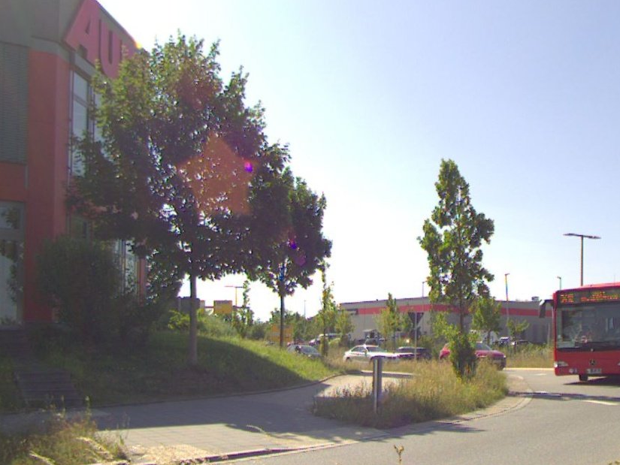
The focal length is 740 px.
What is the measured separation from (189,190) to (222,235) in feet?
4.19

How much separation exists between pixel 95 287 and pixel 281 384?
589cm

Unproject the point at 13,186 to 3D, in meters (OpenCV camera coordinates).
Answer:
(-8.72, -1.26, 22.54)

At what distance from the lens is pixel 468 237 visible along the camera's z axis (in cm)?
2012

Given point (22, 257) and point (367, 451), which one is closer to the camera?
point (367, 451)

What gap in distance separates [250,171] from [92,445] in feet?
37.3

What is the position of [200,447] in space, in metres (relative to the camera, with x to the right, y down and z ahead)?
(-1.45, 2.71, 9.55)

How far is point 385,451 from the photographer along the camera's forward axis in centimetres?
904

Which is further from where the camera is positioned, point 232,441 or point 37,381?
point 37,381

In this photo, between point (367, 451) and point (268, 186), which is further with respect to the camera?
point (268, 186)

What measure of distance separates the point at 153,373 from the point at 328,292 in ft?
90.9

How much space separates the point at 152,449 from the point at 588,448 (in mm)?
5545

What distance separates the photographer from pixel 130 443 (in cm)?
991

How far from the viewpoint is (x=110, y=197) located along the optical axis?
17729 millimetres

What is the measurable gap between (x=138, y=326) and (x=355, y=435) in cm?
1245

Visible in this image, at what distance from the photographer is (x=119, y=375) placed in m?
16.8

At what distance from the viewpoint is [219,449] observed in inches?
371

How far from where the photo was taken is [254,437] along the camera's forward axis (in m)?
10.5

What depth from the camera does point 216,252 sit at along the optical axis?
691 inches

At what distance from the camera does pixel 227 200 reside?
17389 mm

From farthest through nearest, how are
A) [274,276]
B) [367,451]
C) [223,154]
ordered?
[274,276], [223,154], [367,451]

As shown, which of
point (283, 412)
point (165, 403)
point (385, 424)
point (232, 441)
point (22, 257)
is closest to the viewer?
point (232, 441)

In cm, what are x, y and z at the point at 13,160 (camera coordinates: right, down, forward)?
(-878, -201, 2280)
